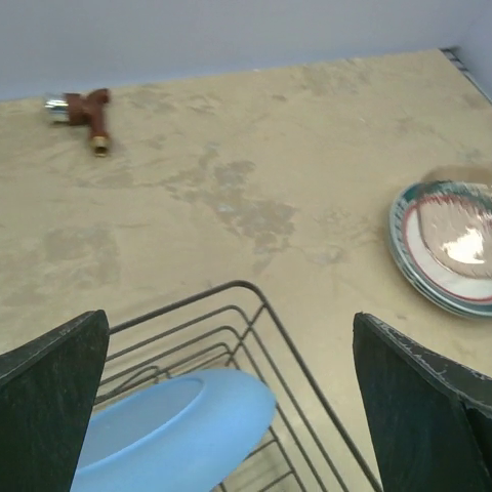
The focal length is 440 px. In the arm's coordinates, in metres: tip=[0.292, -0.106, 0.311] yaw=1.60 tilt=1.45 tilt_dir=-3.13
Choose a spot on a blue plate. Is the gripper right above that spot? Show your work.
Blue plate: pixel (170, 440)
Where the gripper would land: (193, 418)
Gap right in the picture ≈ -0.012 m
Gap up in the picture ≈ -0.014 m
Picture right, in the arm's axes = (cos(yaw), sin(yaw)) = (cos(1.60), sin(1.60)) = (-0.029, 1.000)
Picture up, in the arm's axes = (-sin(yaw), cos(yaw)) = (-1.000, -0.029)
Move = gap right * picture right + gap up * picture up = -0.012 * (-0.029, 1.000) + (-0.014) * (-1.000, -0.029) = (0.014, -0.012) m
New position = tip + move = (0.292, -0.106) + (0.014, -0.012) = (0.306, -0.118) m
Distance to move = sqrt(0.014^2 + (-0.012)^2) = 0.018 m
Lined up (within 0.02 m)? 0.018 < 0.02, so yes
